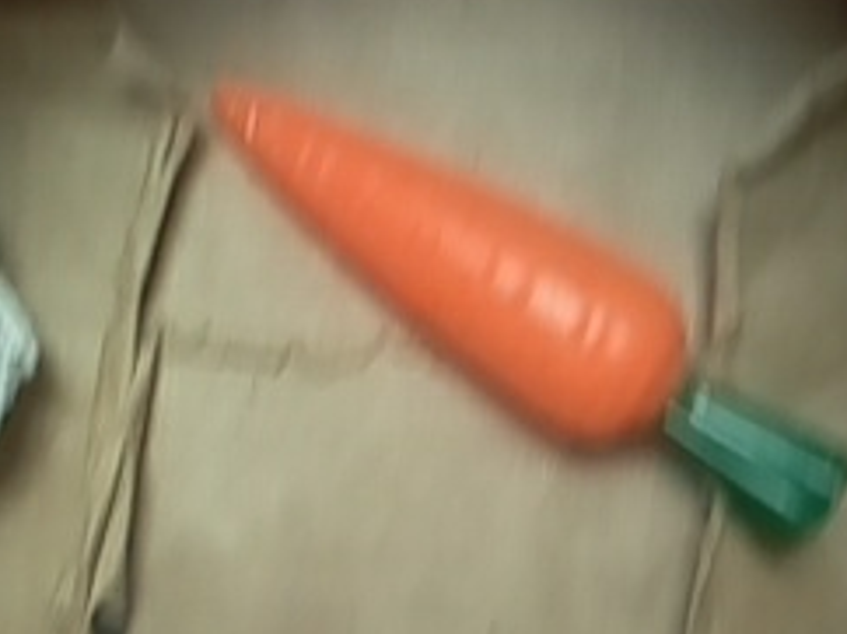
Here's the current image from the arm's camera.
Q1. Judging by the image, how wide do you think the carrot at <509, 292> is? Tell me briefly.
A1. The true width of the carrot at <509, 292> is 25 mm.

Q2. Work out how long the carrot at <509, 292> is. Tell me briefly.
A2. Lengthwise, the carrot at <509, 292> comes in at around 95 mm.

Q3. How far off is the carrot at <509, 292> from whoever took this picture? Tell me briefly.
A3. The carrot at <509, 292> is at a depth of 190 mm.

